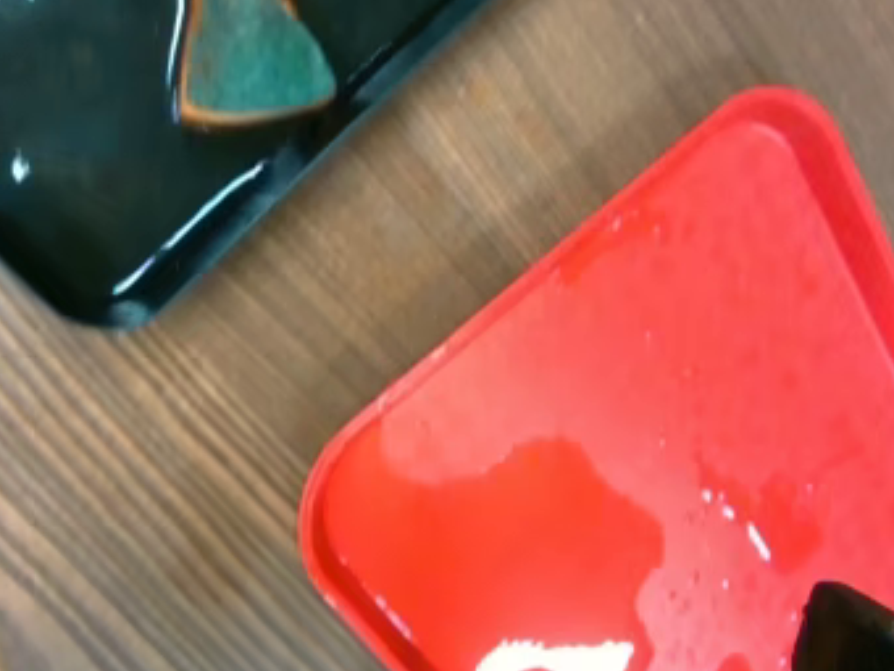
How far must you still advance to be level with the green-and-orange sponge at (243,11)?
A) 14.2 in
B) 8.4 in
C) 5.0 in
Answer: B
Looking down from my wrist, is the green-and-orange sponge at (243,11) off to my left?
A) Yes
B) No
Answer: A
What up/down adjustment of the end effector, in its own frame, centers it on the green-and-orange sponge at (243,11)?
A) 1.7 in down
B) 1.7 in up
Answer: B
